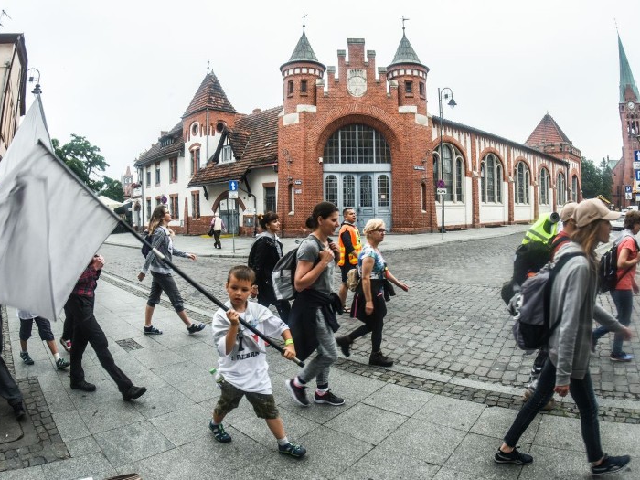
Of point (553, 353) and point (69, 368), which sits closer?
point (553, 353)

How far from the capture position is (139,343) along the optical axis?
19.9 ft

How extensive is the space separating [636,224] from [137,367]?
6.08 meters

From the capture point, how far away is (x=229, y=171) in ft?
95.0

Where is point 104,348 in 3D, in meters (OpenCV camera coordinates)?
(-2.02, 1.02, 4.25)

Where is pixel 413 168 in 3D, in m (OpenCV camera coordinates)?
(5.32, -4.04, 25.03)

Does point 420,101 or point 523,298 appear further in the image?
point 420,101

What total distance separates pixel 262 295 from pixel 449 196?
1025 inches

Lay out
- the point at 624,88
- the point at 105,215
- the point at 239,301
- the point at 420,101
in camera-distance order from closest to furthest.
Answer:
the point at 105,215 < the point at 239,301 < the point at 420,101 < the point at 624,88

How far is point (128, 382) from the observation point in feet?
13.5

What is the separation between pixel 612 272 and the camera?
16.3 feet

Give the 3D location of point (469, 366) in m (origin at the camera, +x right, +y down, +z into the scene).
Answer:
(1.65, 1.39, 4.86)

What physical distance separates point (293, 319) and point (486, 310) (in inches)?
185

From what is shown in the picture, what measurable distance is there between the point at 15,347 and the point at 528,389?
6.21 m

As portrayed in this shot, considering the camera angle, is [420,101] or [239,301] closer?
[239,301]

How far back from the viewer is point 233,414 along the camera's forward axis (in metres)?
3.79

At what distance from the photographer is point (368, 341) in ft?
19.4

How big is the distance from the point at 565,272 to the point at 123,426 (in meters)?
3.49

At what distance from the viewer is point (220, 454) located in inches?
125

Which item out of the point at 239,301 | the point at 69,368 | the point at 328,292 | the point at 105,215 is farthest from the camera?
the point at 69,368

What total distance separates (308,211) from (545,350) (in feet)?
69.0

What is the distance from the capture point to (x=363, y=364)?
5.02m

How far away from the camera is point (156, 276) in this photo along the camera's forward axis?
21.2ft
